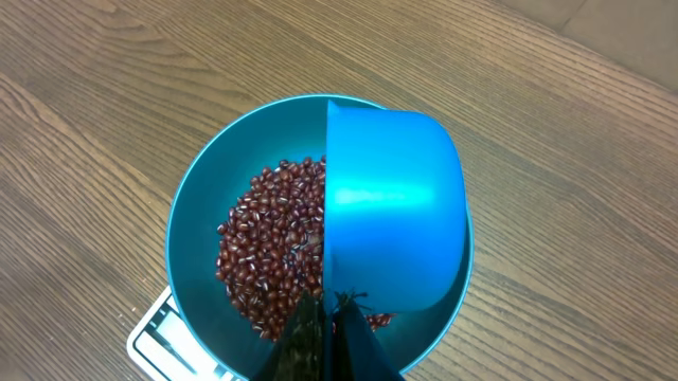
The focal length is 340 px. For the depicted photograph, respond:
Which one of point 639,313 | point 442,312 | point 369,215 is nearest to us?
point 369,215

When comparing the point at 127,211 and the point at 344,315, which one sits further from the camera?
the point at 127,211

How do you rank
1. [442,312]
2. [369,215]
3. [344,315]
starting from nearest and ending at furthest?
[344,315] < [369,215] < [442,312]

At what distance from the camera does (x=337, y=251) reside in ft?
0.34

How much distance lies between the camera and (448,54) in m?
0.35

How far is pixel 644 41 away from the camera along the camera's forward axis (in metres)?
0.33

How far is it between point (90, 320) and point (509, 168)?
1.218 ft

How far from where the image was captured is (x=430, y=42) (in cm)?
35.4

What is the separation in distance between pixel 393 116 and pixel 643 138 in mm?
338

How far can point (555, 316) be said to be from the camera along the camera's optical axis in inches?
10.70

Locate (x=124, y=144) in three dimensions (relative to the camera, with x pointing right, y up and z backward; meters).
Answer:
(-0.193, 0.040, -0.311)

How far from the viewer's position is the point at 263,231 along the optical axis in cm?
23.1

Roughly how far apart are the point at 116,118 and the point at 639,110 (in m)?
0.50

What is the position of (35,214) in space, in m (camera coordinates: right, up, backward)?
(-0.255, -0.022, -0.289)

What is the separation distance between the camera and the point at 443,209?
10.8 centimetres

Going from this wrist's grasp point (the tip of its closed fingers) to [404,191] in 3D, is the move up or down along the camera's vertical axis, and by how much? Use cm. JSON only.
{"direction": "up", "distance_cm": 3.4}

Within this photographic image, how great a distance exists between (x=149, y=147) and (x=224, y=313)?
18.7 centimetres

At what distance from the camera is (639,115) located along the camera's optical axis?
0.33 m

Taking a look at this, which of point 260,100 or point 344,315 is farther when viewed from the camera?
point 260,100

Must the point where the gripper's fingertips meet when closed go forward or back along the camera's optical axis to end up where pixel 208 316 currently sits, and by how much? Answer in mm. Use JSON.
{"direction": "forward", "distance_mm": 92}

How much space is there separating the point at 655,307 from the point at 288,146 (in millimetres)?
319

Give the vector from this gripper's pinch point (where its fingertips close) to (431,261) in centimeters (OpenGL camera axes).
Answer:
(3.1, 1.1, -1.5)

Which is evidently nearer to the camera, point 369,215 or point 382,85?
point 369,215

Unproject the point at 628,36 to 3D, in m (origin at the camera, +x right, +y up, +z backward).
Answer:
(0.283, 0.147, -0.329)

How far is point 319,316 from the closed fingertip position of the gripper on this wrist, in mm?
18

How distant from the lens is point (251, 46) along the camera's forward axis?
0.35m

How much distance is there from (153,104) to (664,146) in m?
0.49
